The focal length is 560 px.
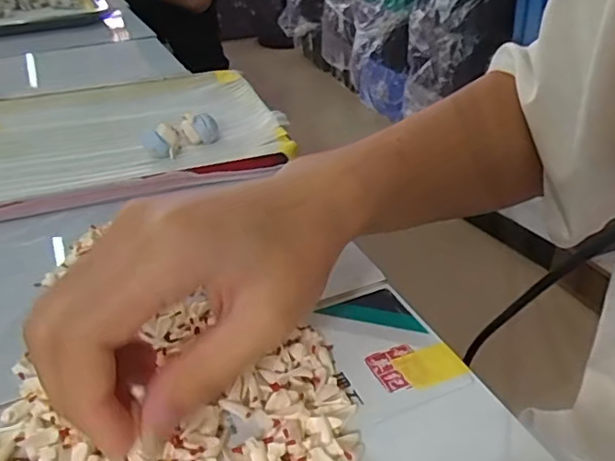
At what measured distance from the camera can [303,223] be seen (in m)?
0.200

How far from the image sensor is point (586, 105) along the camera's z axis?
271 mm

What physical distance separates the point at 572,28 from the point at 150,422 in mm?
261

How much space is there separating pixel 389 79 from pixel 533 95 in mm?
2482

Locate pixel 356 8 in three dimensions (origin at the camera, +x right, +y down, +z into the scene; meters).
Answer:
(0.233, -1.052, 2.669)

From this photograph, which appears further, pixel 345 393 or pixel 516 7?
pixel 516 7

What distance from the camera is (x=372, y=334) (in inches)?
10.22

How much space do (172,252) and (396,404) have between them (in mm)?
115

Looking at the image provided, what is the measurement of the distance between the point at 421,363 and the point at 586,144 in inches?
5.48

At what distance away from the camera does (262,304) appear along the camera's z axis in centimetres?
18.5

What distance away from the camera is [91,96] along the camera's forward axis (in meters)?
0.502

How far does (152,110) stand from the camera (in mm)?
480

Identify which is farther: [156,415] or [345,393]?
[345,393]

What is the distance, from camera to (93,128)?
1.480ft

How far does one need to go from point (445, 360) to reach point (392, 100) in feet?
8.794

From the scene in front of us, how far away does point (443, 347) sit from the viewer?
0.817ft

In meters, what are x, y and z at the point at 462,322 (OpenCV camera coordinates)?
(0.116, 0.069, 0.421)

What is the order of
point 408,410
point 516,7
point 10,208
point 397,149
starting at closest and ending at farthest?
point 408,410 → point 397,149 → point 10,208 → point 516,7

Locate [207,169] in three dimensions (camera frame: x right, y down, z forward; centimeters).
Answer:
(-6.5, -4.0, 37.0)

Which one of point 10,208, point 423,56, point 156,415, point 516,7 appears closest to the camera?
point 156,415

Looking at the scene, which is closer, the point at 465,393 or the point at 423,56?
the point at 465,393

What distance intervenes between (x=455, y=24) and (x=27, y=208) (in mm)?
2040

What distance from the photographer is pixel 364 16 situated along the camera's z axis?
2667 mm
